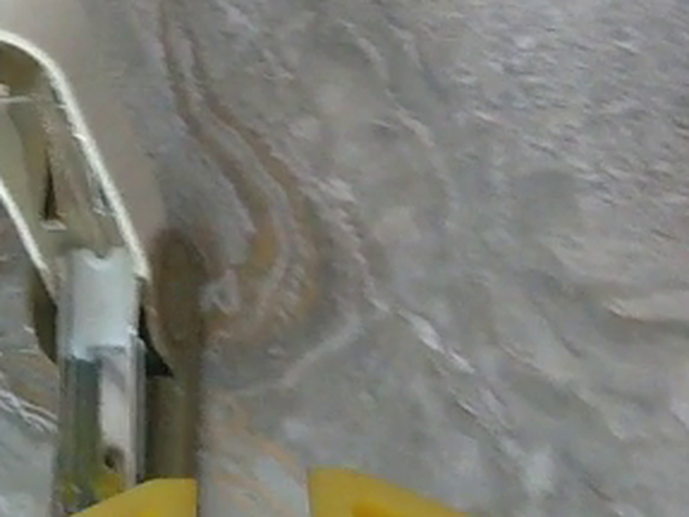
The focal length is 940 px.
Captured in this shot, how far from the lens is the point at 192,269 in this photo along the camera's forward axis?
19.1cm

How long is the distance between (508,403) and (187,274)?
0.217 feet

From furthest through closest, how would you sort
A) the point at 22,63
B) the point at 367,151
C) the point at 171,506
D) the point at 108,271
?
the point at 367,151
the point at 108,271
the point at 22,63
the point at 171,506

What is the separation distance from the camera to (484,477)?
0.18 m

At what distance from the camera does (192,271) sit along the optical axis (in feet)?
0.63

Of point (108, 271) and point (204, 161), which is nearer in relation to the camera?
point (108, 271)

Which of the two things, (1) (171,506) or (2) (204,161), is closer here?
(1) (171,506)

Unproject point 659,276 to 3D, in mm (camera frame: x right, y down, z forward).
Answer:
(58, 3, 181)

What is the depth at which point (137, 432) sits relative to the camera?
0.17 meters

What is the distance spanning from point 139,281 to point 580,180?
8.7cm

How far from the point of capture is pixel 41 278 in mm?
178

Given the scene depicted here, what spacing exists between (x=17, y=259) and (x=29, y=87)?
6.6 cm

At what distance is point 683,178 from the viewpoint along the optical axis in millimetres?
184

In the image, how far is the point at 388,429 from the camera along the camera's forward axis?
18.3cm

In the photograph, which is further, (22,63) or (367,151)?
(367,151)

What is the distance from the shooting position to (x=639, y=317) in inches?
7.11

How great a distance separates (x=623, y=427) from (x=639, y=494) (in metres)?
0.01

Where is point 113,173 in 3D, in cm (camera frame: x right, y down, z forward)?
(-3.9, -1.4, 15.4)

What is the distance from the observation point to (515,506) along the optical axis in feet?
0.58

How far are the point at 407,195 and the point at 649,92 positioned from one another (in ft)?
0.17

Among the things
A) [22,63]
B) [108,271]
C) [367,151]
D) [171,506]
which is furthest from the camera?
[367,151]

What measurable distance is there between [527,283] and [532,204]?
0.61 inches

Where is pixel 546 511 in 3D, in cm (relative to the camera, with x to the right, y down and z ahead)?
(3.6, 4.5, 17.6)
